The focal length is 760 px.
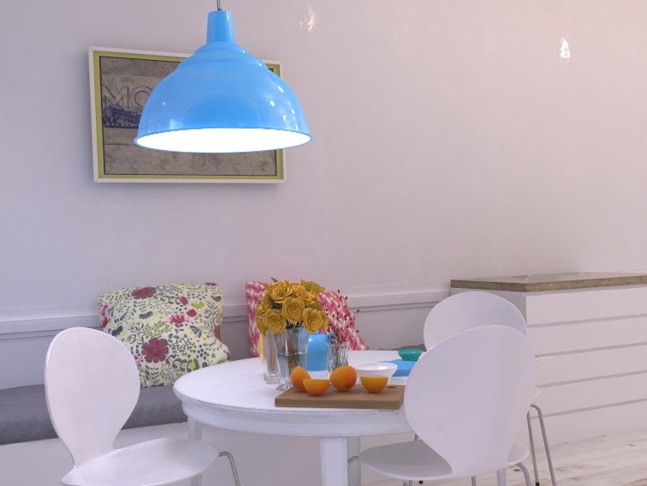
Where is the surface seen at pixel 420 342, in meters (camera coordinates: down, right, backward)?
(0.57, 0.56, -4.37)

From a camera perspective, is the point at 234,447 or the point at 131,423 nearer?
the point at 131,423

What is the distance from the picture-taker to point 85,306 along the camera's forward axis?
11.7 feet

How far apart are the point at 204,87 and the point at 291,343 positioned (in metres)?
0.79

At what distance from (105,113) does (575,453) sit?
9.20ft

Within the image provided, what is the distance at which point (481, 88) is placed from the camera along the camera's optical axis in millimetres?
4580

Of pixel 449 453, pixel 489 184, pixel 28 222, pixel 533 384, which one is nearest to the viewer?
pixel 449 453

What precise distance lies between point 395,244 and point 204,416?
7.43 ft

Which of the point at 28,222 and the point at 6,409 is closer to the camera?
the point at 6,409

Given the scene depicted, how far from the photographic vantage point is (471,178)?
4537 millimetres

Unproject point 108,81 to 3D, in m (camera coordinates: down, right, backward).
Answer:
(-0.75, -1.01, -3.58)

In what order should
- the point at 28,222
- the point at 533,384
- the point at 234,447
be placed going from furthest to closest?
1. the point at 28,222
2. the point at 234,447
3. the point at 533,384

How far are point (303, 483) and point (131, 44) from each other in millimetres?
2205

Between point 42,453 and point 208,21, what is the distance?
65.5 inches

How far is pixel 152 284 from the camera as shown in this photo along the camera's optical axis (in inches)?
146

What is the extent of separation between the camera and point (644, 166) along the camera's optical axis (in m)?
5.15

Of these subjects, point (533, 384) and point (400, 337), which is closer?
point (533, 384)

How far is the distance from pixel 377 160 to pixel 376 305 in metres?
0.81

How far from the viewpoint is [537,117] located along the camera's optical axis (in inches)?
187

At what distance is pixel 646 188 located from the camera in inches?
203

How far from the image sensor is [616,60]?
5054 mm

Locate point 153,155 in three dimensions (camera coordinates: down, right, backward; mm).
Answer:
(-419, -817, -3664)

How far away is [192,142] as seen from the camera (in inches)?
105
